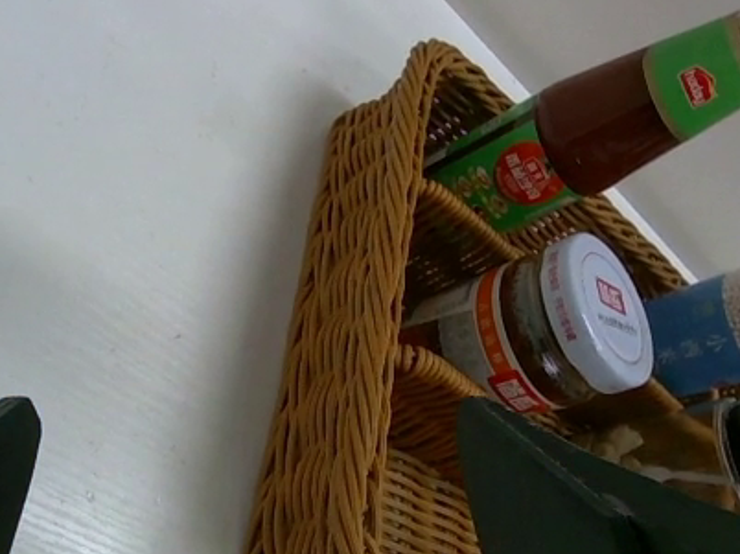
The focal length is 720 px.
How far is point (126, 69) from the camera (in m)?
0.296
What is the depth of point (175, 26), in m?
0.325
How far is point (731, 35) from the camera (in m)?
0.259
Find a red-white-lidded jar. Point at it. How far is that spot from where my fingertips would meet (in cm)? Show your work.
Where the fingertips would meet: at (243, 414), depth ≈ 14.9 cm
Red-white-lidded jar: at (547, 328), depth ≈ 25.6 cm
Forward = object depth - fingertip depth = 25.6 - 14.9 = 10.7 cm
Right of the fingertips ≈ 10.5 cm
Down from the fingertips ≈ -1.9 cm
Distance = √(forward² + right² + down²) = √(10.7² + 10.5² + (-1.9)²) = 15.1 cm
